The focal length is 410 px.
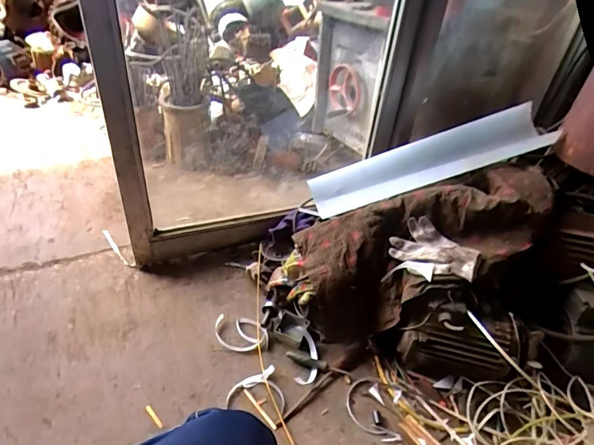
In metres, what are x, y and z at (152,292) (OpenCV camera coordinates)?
(-0.393, 0.190, 1.116)

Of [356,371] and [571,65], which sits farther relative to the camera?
[571,65]

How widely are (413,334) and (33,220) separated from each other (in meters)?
1.228

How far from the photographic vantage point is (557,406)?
90.3 cm

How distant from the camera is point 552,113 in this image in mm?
1430

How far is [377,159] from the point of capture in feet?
3.671

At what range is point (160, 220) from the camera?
4.591ft

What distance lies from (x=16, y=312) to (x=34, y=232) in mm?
358

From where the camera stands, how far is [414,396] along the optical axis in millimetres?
929

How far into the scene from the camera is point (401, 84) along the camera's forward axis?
3.725ft

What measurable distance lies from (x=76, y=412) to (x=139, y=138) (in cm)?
62.1

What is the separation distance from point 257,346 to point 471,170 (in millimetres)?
699

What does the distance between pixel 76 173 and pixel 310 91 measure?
0.998 meters

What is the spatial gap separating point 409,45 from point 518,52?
0.653m

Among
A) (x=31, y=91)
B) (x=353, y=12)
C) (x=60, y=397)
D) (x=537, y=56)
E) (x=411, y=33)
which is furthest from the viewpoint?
(x=31, y=91)

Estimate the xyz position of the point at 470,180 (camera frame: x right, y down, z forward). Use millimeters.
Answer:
(450, -108, 1064)

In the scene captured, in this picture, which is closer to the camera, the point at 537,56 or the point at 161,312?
the point at 161,312

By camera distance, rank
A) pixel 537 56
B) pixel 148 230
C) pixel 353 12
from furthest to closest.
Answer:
pixel 537 56 → pixel 353 12 → pixel 148 230

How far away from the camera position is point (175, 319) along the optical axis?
106.2cm

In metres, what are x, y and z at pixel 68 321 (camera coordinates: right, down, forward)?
(-0.571, 0.249, 1.028)

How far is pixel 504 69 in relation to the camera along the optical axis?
1.483 meters

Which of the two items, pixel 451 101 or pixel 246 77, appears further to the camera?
pixel 246 77

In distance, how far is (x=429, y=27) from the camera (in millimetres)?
1034
